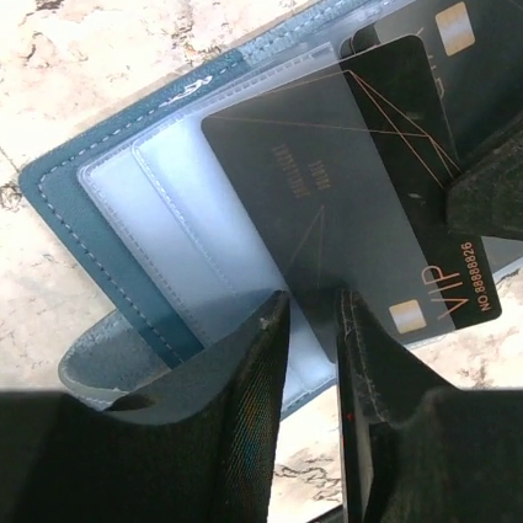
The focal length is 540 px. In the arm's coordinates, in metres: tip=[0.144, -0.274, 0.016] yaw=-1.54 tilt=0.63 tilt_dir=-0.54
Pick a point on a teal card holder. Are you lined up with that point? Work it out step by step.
Teal card holder: at (74, 197)
Where the gripper would land if it went straight down: (311, 300)
Offset right in the image ≈ -0.055 m
Offset up in the image ≈ 0.035 m
Image right, in the arm's axes = (cos(yaw), sin(yaw)) = (cos(-1.54), sin(-1.54)) = (0.031, -1.000)
Image up, in the arm's axes = (-sin(yaw), cos(yaw)) = (1.000, 0.031)
Move = offset right × image right + offset up × image up = -0.055 × (0.031, -1.000) + 0.035 × (1.000, 0.031) = (0.033, 0.056) m
Goal = tip + move = (0.144, -0.274) + (0.033, 0.056) = (0.177, -0.218) m
Distance to move = √(0.033² + 0.056²) = 0.065 m
Lined up (within 0.02 m)? 0.065 ≥ 0.02, so no
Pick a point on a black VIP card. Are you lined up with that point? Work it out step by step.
Black VIP card: at (426, 215)
Where the gripper would land if it went straight down: (311, 300)
Offset right in the image ≈ 0.028 m
Offset up in the image ≈ 0.026 m
Image right, in the arm's axes = (cos(yaw), sin(yaw)) = (cos(-1.54), sin(-1.54)) = (0.031, -1.000)
Image up, in the arm's axes = (-sin(yaw), cos(yaw)) = (1.000, 0.031)
Move = offset right × image right + offset up × image up = 0.028 × (0.031, -1.000) + 0.026 × (1.000, 0.031) = (0.027, -0.027) m
Goal = tip + move = (0.144, -0.274) + (0.027, -0.027) = (0.171, -0.301) m
Distance to move = √(0.027² + (-0.027)²) = 0.038 m
Lined up (within 0.02 m)? 0.038 ≥ 0.02, so no
